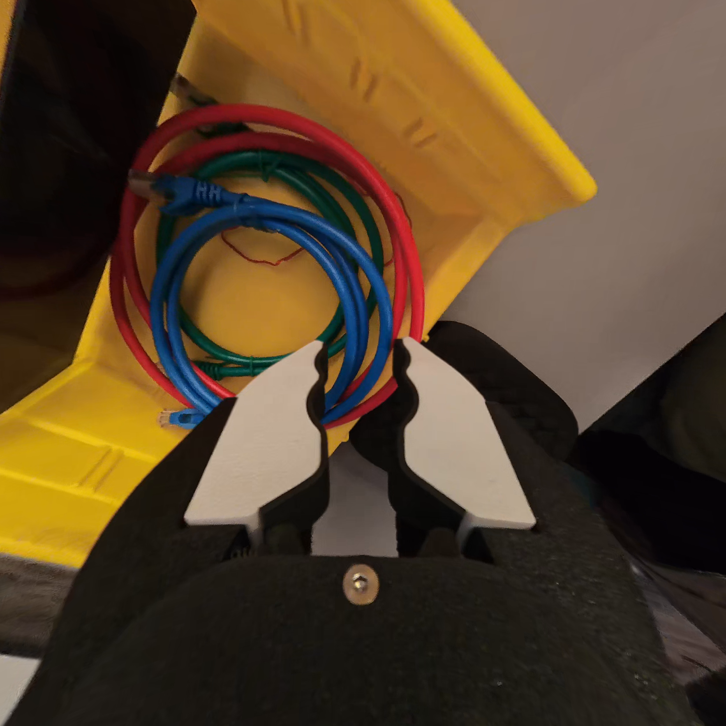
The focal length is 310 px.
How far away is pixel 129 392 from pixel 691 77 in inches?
13.84

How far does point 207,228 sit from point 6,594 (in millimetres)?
2275

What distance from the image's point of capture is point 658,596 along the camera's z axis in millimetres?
2031

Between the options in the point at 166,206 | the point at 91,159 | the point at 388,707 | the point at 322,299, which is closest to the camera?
the point at 388,707

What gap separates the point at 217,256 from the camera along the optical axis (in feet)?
0.566

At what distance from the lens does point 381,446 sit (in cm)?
22.9

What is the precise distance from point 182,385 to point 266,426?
11.0 cm

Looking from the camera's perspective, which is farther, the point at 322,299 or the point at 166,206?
the point at 322,299

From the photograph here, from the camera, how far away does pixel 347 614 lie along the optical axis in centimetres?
4.6

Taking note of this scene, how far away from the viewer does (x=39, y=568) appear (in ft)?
4.423

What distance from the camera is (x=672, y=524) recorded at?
1.520 feet

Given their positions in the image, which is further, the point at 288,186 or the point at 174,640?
the point at 288,186

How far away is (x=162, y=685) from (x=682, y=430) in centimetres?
57.3

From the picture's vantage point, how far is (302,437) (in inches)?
3.17

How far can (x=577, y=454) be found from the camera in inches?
25.22

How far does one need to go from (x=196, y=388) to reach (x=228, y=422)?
0.098 m

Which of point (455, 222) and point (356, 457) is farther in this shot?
point (356, 457)

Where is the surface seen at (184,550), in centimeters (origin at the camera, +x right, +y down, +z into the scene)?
(-3.2, 3.4, 5.7)

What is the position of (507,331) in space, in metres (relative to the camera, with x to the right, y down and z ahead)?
(0.099, -0.022, 0.216)

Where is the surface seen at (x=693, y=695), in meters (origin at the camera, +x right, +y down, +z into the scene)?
(2.614, 2.634, 2.468)

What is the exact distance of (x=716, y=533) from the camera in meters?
0.424

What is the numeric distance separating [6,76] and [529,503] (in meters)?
0.155

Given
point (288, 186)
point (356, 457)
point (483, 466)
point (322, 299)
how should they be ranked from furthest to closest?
1. point (356, 457)
2. point (322, 299)
3. point (288, 186)
4. point (483, 466)
